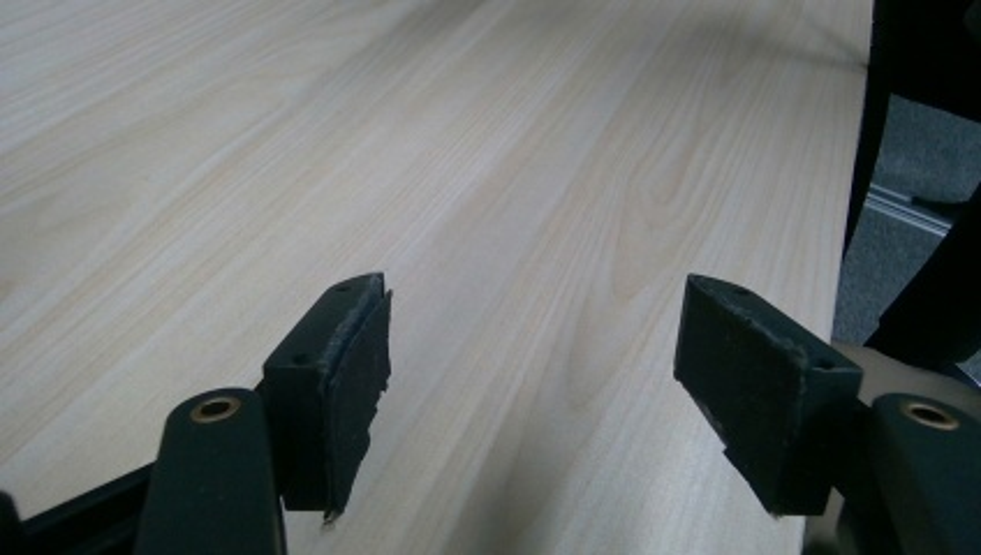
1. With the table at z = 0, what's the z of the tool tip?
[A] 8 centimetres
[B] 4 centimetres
B
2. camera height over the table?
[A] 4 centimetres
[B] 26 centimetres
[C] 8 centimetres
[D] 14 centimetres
D
